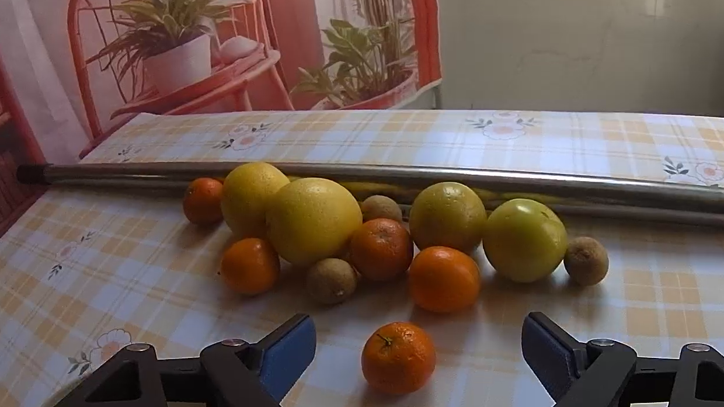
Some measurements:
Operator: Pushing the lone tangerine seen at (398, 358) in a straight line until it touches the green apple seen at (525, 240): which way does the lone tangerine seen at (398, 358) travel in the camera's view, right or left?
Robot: Right.
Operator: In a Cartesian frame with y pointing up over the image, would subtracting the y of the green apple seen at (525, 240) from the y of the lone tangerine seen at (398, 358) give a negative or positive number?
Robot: Negative.
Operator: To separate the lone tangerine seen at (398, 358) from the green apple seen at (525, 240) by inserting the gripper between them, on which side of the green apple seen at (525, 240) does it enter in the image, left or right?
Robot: Left.
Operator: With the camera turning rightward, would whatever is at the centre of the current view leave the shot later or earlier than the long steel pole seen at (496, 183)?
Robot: Earlier.
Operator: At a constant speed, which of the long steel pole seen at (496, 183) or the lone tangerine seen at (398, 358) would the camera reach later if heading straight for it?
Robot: The long steel pole.
